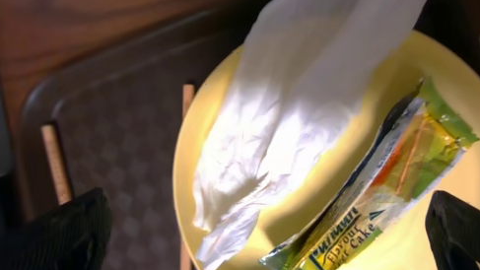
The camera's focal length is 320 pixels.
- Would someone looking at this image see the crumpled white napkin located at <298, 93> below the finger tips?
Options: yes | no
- no
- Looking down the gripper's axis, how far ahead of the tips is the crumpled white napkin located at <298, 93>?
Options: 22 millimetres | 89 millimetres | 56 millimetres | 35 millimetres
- 89 millimetres
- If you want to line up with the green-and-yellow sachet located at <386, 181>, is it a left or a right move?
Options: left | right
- right
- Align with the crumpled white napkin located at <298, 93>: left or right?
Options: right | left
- right
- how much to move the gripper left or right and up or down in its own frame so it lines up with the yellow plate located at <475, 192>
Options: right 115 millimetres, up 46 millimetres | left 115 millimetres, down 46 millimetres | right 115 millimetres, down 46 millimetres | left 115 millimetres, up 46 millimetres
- right 115 millimetres, down 46 millimetres
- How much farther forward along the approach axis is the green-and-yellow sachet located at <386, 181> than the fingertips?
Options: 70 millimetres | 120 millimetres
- 70 millimetres
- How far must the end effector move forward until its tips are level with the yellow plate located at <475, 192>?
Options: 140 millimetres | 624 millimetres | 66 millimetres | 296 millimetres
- 66 millimetres
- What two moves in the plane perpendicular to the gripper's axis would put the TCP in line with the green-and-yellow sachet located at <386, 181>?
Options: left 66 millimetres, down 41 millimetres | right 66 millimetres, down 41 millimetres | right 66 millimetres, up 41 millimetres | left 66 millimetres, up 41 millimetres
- right 66 millimetres, down 41 millimetres
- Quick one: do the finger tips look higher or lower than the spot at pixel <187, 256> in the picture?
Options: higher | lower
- higher
